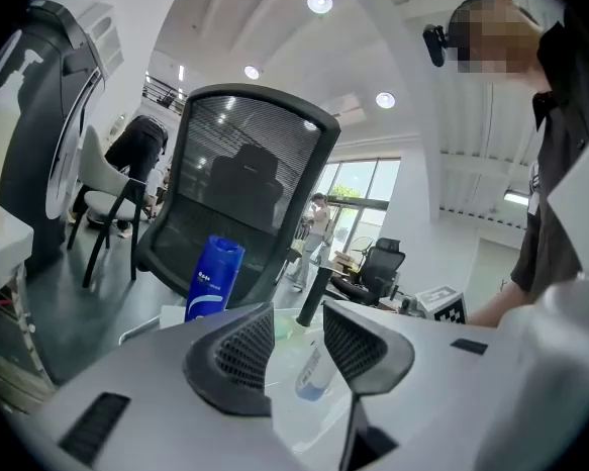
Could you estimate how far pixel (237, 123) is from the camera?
Approximately 31.3 cm

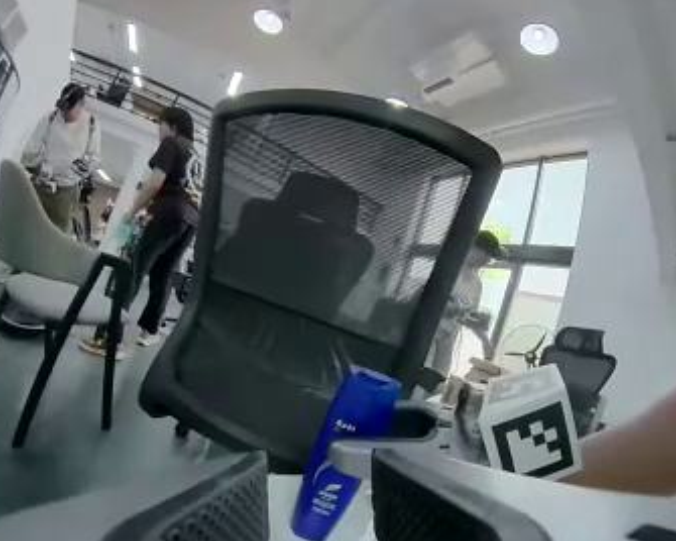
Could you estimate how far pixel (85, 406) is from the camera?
Approximately 89.9 cm

